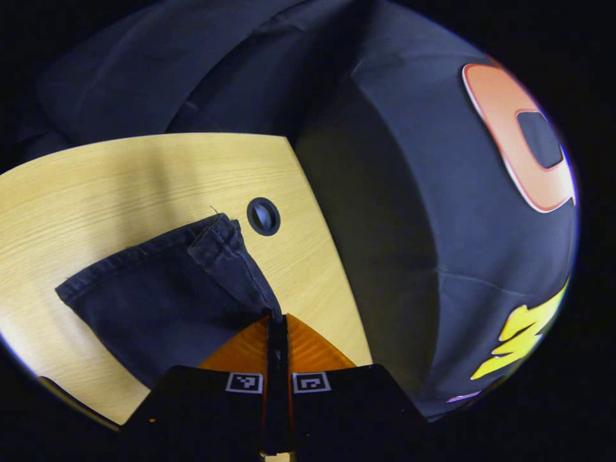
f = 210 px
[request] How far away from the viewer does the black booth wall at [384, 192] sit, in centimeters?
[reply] Around 26.6 centimeters
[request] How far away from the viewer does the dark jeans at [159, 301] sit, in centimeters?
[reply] Around 13.1 centimeters
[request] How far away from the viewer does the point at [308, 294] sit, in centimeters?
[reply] Around 29.8 centimeters
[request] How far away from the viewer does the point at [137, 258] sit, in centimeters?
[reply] Around 12.8 centimeters
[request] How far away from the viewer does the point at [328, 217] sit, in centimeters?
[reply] Around 34.1 centimeters
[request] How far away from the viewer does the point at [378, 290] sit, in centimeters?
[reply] Around 33.8 centimeters
